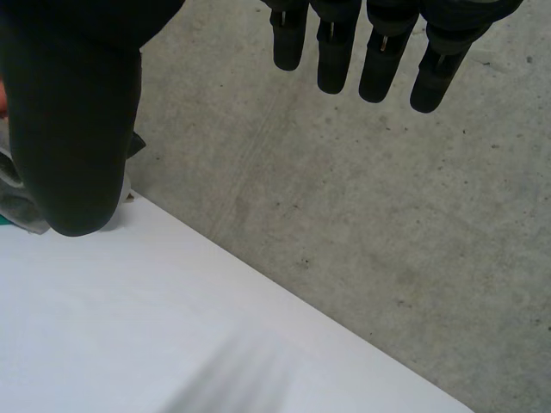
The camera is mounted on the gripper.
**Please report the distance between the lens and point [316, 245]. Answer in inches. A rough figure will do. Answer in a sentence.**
Point [316, 245] appears at a camera distance of 28 inches.

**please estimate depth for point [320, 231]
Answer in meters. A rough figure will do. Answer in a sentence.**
The distance from the camera to point [320, 231] is 0.70 meters.

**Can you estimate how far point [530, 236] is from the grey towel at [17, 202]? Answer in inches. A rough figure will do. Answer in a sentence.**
Measured point to point, the grey towel at [17, 202] and point [530, 236] are 33 inches apart.

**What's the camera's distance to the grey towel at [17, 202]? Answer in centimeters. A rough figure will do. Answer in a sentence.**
Along the camera's viewing axis, the grey towel at [17, 202] is 48 centimeters out.

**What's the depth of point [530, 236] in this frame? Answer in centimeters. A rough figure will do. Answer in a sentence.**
Point [530, 236] appears at a camera distance of 59 centimeters.

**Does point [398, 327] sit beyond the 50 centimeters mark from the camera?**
Yes

